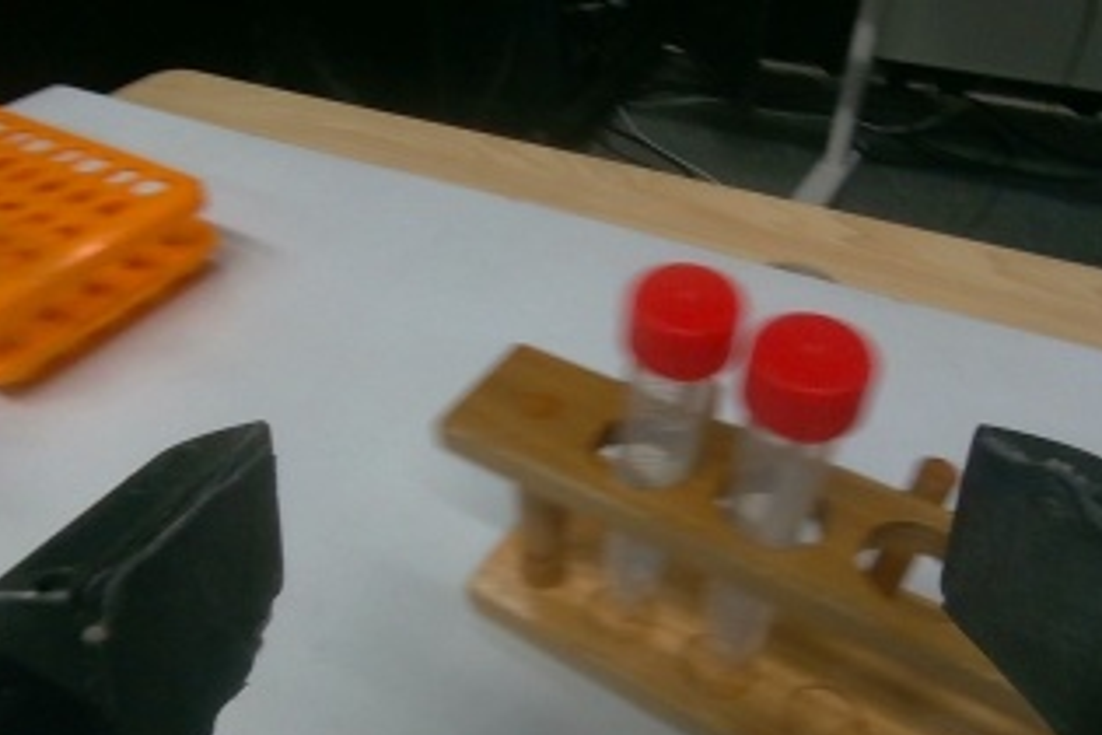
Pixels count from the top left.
Operator: How much jaw opening does the red cap at column 809, row 365 require?
Robot: 0.7 inches
Operator: Camera-to-red cap at column 809, row 365 range?
A: 22.4 inches
B: 10.2 inches
C: 4.7 inches
D: 48.9 inches
Robot: C: 4.7 inches
Operator: I want to know how far the orange rack at column 75, row 236 is from the red cap at column 809, row 365.
A: 36.4 inches
B: 12.8 inches
C: 21.6 inches
Robot: B: 12.8 inches
